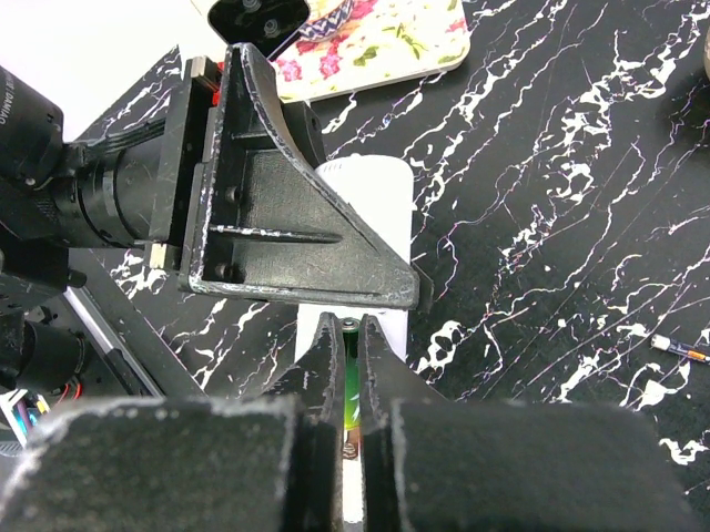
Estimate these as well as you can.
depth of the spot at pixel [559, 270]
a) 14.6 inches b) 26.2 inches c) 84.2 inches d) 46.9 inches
a
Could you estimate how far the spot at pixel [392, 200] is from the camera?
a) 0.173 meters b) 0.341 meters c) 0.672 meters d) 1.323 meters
a
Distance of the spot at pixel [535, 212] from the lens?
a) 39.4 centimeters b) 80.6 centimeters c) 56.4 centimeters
a
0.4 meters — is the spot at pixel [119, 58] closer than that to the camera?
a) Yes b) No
b
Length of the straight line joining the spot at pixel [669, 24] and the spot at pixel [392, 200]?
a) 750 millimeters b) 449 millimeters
b
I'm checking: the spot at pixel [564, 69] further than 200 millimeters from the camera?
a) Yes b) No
a
